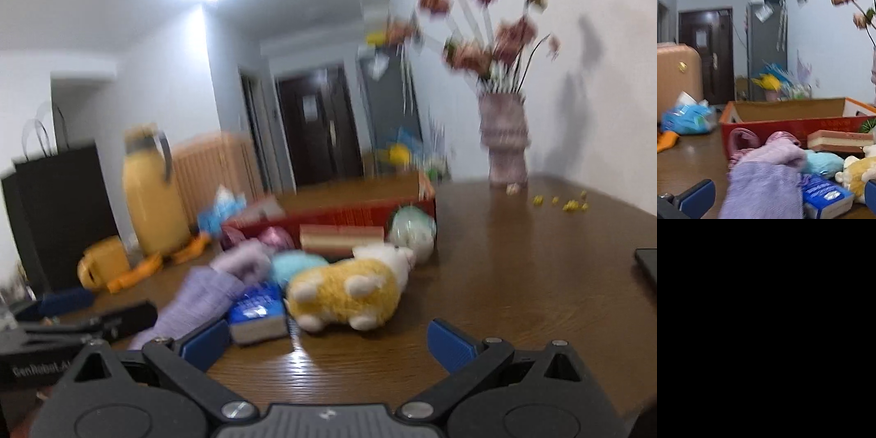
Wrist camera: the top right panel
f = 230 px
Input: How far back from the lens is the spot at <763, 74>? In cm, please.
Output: 310.9 centimetres.
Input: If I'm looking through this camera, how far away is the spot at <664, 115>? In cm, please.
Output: 58.4 centimetres.
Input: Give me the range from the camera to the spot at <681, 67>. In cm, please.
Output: 66.9 centimetres.
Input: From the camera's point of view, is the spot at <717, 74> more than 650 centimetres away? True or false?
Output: False.
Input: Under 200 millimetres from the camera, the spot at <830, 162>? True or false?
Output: False.
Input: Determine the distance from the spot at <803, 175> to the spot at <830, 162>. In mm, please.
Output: 52 millimetres.
